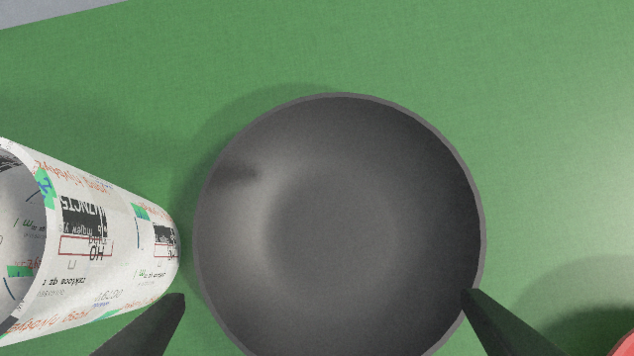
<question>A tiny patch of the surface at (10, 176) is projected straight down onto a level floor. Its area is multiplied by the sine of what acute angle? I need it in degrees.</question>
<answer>3</answer>
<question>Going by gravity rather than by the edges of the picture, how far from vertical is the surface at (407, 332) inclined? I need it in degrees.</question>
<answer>44</answer>
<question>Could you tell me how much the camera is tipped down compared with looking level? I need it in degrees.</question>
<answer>76</answer>
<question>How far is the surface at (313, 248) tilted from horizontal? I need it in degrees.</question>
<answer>0</answer>
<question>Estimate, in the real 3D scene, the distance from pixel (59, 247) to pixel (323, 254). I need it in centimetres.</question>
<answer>15</answer>
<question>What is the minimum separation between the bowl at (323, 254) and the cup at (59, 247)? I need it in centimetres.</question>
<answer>2</answer>
